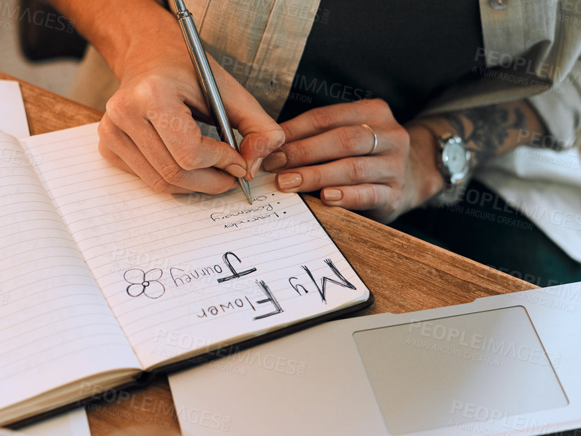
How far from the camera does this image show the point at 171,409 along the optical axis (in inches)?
21.0

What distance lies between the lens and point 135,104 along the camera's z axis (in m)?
0.65

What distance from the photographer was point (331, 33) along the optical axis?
872 mm

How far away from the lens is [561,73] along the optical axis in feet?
3.14

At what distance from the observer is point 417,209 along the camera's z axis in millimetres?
1080

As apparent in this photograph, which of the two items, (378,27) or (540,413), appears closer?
(540,413)

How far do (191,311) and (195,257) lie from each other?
6 centimetres

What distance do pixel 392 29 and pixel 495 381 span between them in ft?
1.47

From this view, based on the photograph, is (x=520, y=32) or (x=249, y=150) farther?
(x=520, y=32)

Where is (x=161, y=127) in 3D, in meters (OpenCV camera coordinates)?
(-0.11, -0.08, 0.63)

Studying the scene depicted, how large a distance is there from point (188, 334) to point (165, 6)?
18.3 inches

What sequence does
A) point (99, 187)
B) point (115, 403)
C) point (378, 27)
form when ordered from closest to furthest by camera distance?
1. point (115, 403)
2. point (99, 187)
3. point (378, 27)

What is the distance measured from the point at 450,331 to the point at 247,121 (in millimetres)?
258

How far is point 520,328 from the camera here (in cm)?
63

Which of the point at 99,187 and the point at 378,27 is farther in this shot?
the point at 378,27

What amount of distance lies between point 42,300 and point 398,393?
27 cm

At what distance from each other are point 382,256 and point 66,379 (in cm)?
29

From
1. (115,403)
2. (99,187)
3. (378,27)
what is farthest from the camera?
(378,27)

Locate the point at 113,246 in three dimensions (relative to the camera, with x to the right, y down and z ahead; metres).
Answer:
(-0.14, 0.02, 0.60)

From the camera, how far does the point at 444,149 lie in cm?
99

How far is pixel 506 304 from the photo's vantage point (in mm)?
647

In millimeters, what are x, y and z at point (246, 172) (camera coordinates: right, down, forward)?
(-39, -40, 664)

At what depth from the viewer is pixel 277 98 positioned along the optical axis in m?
0.88
